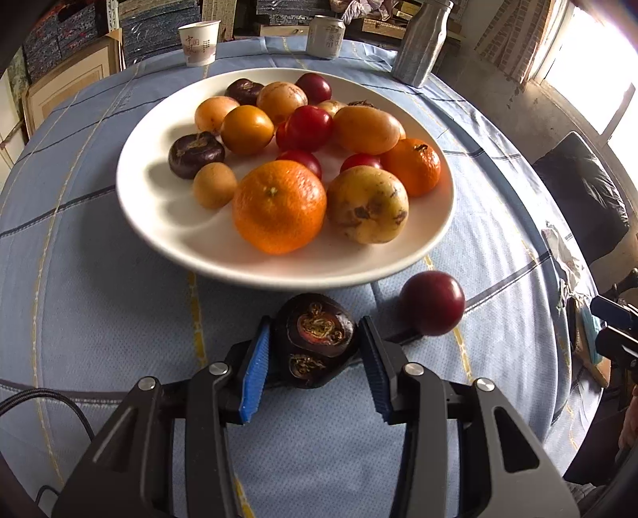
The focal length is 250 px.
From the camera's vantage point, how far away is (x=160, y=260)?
0.13 meters

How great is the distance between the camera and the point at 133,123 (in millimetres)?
190

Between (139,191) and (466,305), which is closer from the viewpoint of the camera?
(139,191)

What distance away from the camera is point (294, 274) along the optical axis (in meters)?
0.11

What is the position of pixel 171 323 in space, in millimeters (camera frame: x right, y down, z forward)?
(-81, 34, 117)

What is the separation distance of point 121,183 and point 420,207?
197mm

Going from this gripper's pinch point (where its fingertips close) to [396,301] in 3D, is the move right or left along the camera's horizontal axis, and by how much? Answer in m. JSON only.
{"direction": "right", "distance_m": 0.051}

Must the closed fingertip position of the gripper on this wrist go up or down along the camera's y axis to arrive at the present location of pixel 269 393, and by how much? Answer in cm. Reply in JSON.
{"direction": "down", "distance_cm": 3.2}

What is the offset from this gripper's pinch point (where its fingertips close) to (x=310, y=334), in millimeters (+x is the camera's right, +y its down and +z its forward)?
(-2, -3, -24)

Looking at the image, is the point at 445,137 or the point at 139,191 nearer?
the point at 139,191

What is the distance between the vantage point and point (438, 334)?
0.12 m

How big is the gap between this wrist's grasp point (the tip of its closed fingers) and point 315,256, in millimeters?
38

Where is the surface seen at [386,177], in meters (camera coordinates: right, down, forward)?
(0.036, -0.043, 0.115)

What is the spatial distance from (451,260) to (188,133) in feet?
0.80

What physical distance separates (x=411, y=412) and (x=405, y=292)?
79 mm

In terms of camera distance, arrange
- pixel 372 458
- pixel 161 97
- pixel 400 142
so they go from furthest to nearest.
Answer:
1. pixel 161 97
2. pixel 400 142
3. pixel 372 458

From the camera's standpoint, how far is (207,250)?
0.397 feet

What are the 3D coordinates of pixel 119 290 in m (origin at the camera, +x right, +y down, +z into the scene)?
(-0.123, 0.017, 0.118)

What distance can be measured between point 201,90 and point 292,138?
137 millimetres

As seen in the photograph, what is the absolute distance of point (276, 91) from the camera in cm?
16.5

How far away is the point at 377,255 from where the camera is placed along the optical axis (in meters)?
0.13

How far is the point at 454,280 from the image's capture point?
0.12 metres

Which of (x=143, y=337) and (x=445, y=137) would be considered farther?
(x=445, y=137)

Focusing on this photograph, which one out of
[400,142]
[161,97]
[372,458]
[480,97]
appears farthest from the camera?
[480,97]

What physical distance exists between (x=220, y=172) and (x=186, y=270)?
0.201ft

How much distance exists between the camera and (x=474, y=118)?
323 millimetres
